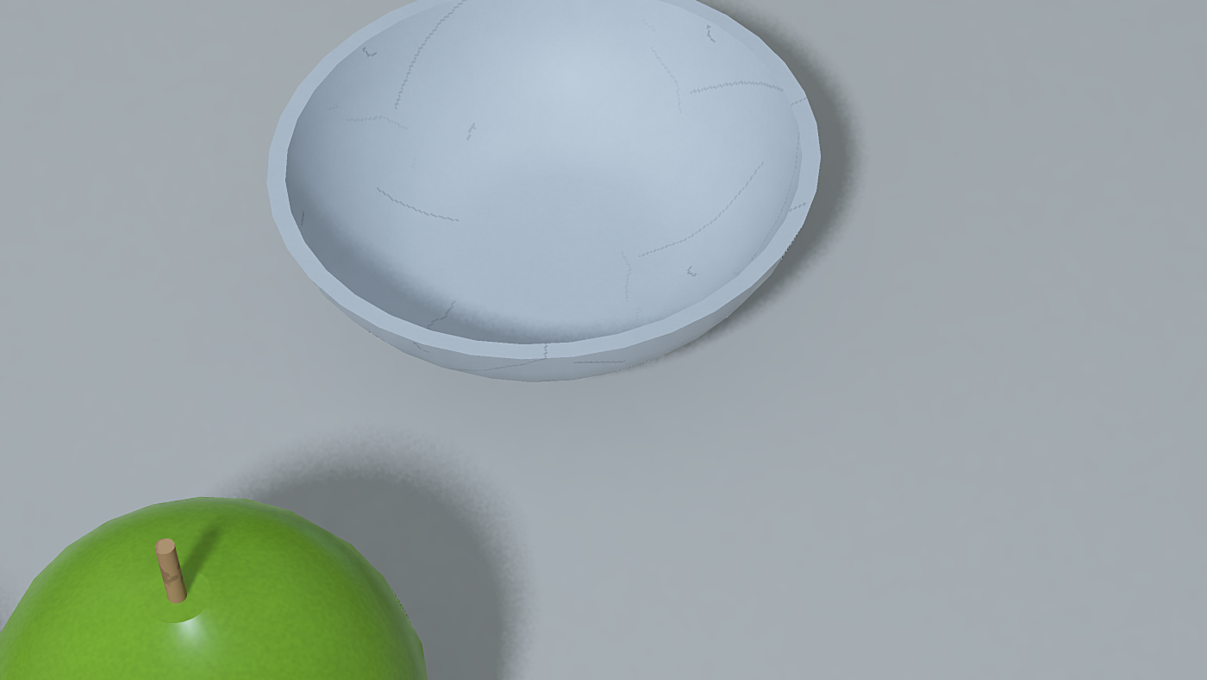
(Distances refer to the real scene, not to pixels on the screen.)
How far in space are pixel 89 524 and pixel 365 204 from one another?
7.3cm

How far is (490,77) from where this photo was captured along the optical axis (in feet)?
1.535

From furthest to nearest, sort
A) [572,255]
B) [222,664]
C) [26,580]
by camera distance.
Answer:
1. [572,255]
2. [26,580]
3. [222,664]

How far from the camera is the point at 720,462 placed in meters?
0.424

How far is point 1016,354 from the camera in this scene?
0.437 metres

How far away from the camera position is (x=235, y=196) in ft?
1.537

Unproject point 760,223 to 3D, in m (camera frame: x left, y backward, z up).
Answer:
(-0.026, -0.440, 0.019)

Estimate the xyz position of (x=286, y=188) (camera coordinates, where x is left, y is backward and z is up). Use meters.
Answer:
(0.051, -0.432, 0.024)

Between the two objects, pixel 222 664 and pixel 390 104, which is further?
pixel 390 104

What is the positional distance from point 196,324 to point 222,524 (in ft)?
0.335

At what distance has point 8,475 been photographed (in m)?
0.428

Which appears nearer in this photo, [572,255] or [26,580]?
[26,580]

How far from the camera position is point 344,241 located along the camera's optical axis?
0.444 meters

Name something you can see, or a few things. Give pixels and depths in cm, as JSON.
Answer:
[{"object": "bowl", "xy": [543, 179], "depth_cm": 46.3}]

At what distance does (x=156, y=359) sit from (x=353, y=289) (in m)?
0.037

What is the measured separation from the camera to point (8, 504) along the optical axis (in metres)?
0.424

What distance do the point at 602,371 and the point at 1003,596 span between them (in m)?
0.070

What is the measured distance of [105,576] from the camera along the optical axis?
34.5cm
